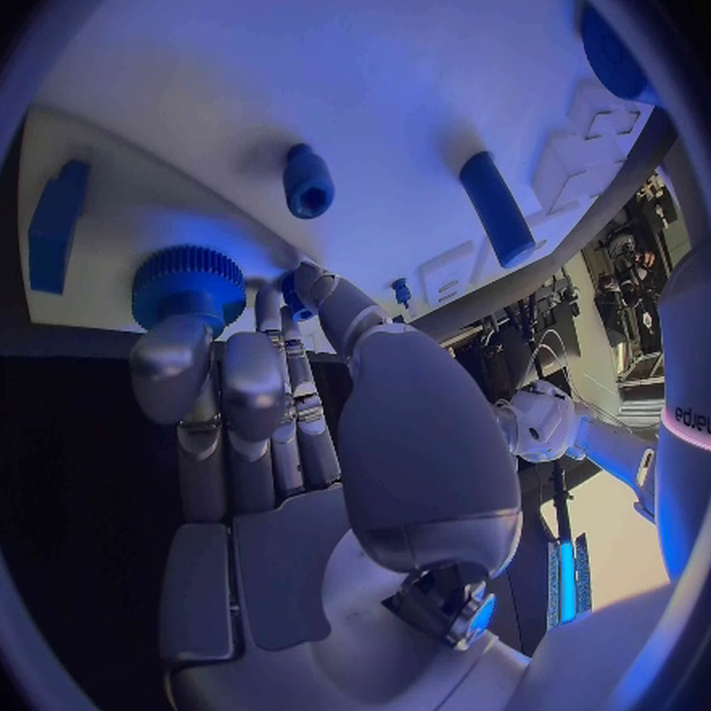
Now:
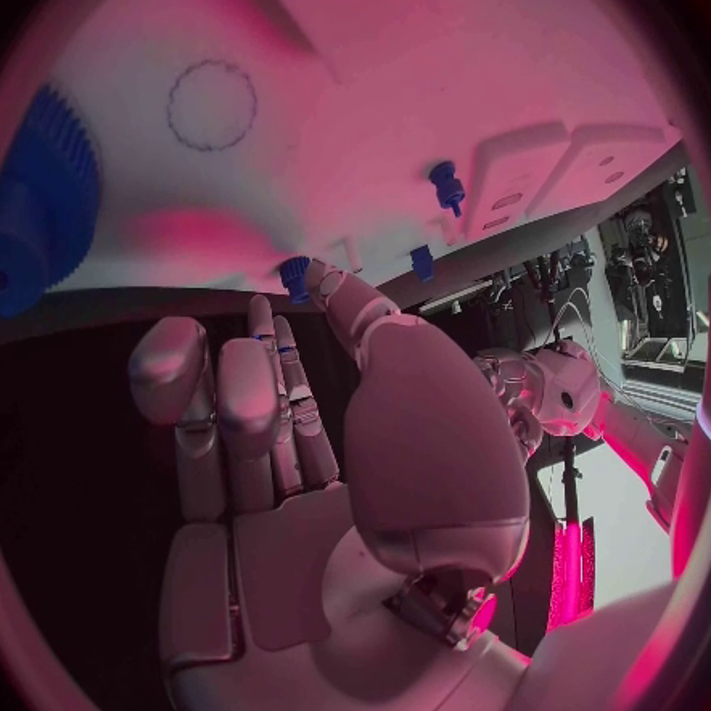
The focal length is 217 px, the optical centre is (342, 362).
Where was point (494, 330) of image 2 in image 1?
[489, 373]
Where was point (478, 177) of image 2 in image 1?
[422, 280]
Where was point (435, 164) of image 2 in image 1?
[393, 280]
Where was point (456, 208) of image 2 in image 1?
[406, 304]
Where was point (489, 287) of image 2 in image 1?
[480, 331]
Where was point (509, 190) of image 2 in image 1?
[447, 280]
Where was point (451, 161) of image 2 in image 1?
[402, 276]
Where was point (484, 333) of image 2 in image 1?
[481, 377]
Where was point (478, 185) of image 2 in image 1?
[423, 283]
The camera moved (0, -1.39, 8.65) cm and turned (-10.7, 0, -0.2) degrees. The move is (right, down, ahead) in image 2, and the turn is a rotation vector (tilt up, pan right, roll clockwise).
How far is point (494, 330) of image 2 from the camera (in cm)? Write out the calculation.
In image 1: (489, 373)
Lens distortion: too large to triangulate
Estimated depth ≈ 195.2 cm
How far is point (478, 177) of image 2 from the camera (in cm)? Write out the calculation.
In image 1: (422, 280)
Lens distortion: too large to triangulate
Estimated depth ≈ 9.0 cm
